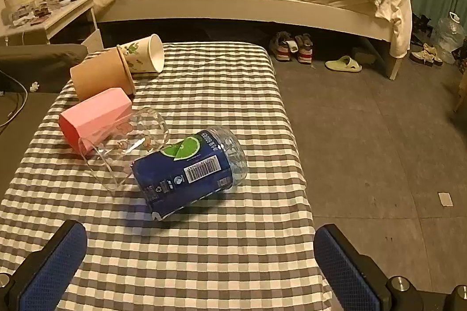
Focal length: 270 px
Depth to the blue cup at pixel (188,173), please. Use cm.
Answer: 25.8 centimetres.
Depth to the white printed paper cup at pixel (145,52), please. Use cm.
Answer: 43.9 centimetres.
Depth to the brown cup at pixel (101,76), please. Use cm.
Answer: 38.0 centimetres.
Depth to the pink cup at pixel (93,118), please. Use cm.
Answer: 33.0 centimetres.
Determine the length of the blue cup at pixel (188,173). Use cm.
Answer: 10.8 centimetres.
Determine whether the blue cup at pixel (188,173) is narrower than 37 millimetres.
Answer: Nope.
